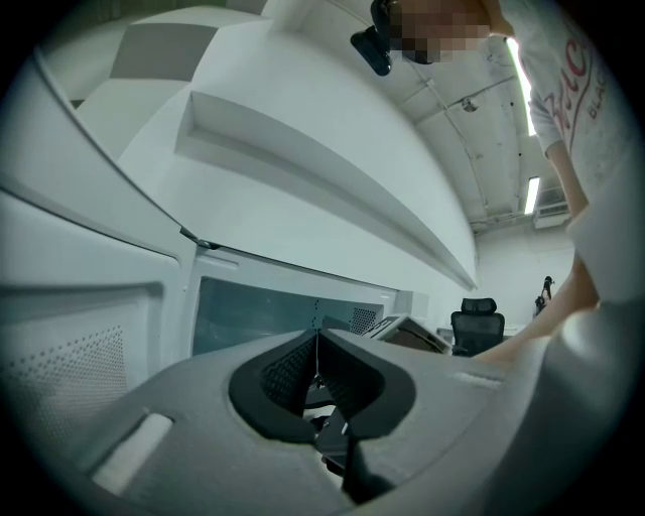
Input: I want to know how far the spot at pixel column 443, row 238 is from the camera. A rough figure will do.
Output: 43 inches
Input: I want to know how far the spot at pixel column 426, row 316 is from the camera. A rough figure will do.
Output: 11 inches
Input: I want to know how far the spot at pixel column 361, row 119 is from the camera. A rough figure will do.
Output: 25 inches
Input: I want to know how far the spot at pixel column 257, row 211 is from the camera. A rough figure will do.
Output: 19 inches
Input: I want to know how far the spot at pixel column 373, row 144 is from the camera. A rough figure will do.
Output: 26 inches
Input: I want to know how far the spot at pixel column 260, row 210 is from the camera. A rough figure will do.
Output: 20 inches
